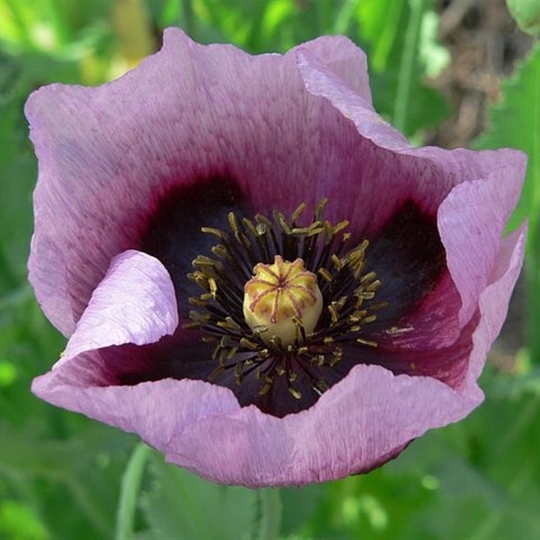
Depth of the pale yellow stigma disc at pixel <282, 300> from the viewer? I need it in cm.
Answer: About 36.7 cm.
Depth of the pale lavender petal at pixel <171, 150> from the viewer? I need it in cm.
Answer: About 36.9 cm.
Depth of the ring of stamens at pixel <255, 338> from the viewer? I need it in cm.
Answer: About 37.4 cm.
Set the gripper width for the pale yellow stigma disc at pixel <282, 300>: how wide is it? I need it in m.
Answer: About 0.015 m.
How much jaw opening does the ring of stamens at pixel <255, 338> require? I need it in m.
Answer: About 0.039 m.
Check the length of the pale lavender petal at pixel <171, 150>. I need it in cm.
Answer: About 6.8 cm.
